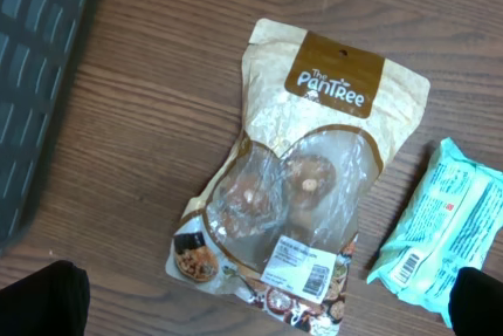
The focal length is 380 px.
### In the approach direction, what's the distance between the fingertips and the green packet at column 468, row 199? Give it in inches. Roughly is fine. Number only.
7

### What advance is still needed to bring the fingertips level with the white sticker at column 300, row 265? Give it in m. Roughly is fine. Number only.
0.14

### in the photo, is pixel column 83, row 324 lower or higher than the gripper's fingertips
lower

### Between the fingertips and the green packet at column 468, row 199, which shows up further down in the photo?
the fingertips

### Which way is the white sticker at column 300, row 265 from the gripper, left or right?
right

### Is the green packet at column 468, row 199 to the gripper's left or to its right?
right

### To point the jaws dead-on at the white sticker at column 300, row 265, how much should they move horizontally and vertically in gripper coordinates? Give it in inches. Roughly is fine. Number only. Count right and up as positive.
1, -5

